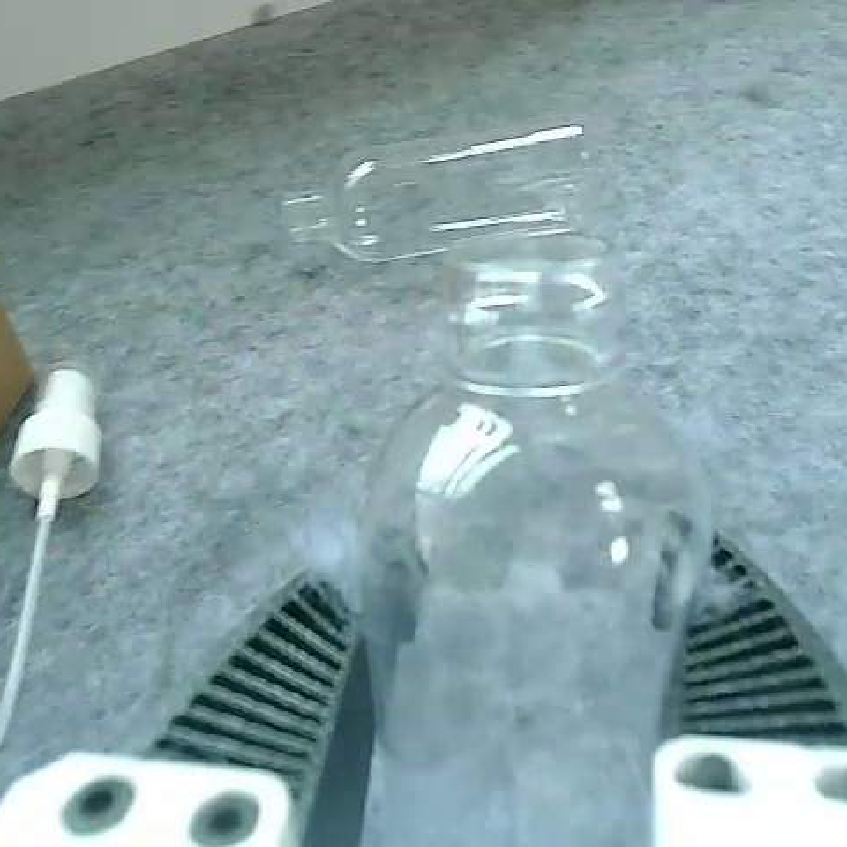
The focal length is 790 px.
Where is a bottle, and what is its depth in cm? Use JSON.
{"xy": [412, 198], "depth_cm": 33.9}
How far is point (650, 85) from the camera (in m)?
0.40
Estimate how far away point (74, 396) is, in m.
0.25
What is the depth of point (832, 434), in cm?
25.0
